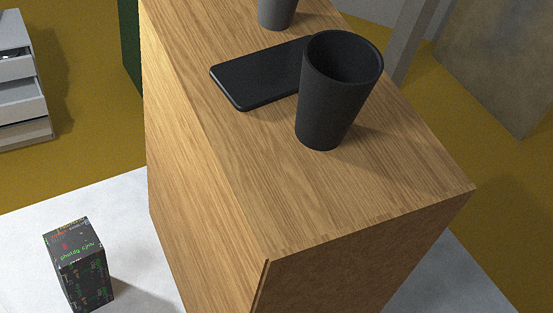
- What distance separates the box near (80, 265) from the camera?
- About 83.5 cm from the camera.
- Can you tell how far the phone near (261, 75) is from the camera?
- I'd say 63.4 cm.
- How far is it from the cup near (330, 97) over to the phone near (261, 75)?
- It comes to 14.8 cm.
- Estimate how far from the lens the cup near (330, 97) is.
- 50.9 cm or so.
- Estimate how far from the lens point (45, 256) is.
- 102.5 cm from the camera.
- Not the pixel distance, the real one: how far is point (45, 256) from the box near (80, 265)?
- Roughly 23.5 cm.
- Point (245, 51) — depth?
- Roughly 66.8 cm.
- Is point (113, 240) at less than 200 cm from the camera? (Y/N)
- Y
